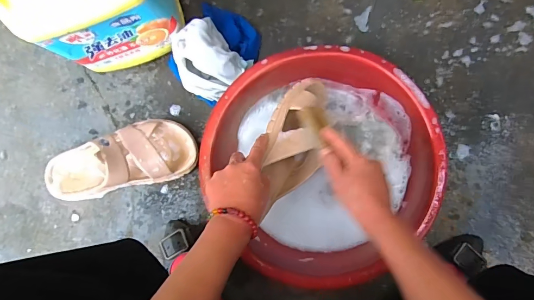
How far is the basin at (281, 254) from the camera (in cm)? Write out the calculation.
Edge pixels: (199, 167), (447, 167)
Real size ≈ 42.3 cm
Apparent size = 447 - 199 = 248 px
Focal length ≈ 340 px
Distance from the camera = focal length × real size / apparent size = 340 × 42.3 / 248 = 58.0 cm
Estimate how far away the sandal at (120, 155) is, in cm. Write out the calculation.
Edge pixels: (43, 178), (196, 141)
Real size ≈ 29.1 cm
Apparent size = √((196 - 43)² + (178 - 141)²) = 157 px
Distance from the camera = focal length × real size / apparent size = 340 × 29.1 / 157 = 63.0 cm
